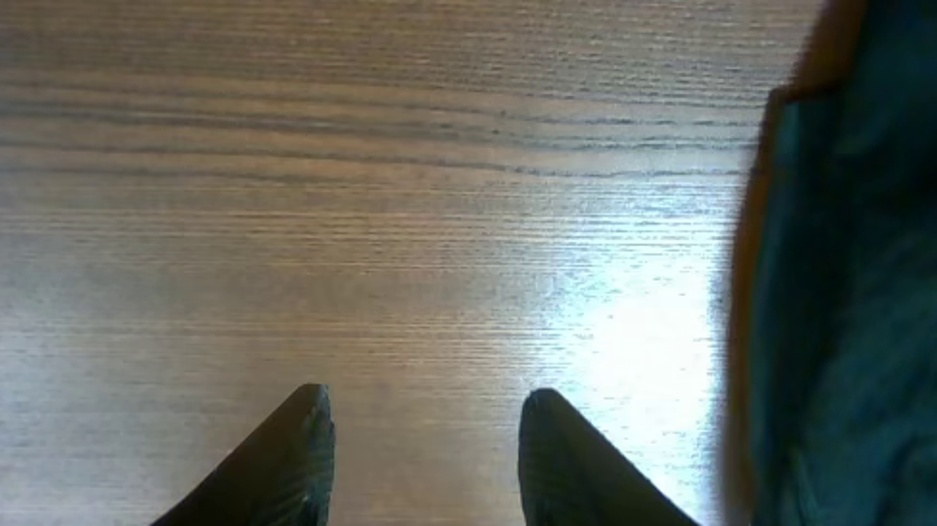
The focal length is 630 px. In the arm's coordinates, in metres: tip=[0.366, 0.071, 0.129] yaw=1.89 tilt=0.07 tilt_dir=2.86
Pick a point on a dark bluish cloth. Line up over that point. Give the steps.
Dark bluish cloth: at (897, 354)
Going straight down, the gripper lands at: (411, 146)
Error right in the image: about 0.165 m
Error up in the image: about -0.063 m
Image right, in the arm's axes = (cos(yaw), sin(yaw)) = (cos(1.89), sin(1.89)) = (-0.314, 0.949)
Image up, in the arm's axes = (-sin(yaw), cos(yaw)) = (-0.949, -0.314)
Move = error right * image right + error up * image up = 0.165 * (-0.314, 0.949) + (-0.063) * (-0.949, -0.314) = (0.008, 0.176) m
Target = tip + move = (0.366, 0.071) + (0.008, 0.176) = (0.374, 0.247) m
Length of the move = sqrt(0.008^2 + 0.176^2) = 0.176 m
Lined up before the move (within 0.02 m)? 0.176 >= 0.02, so no
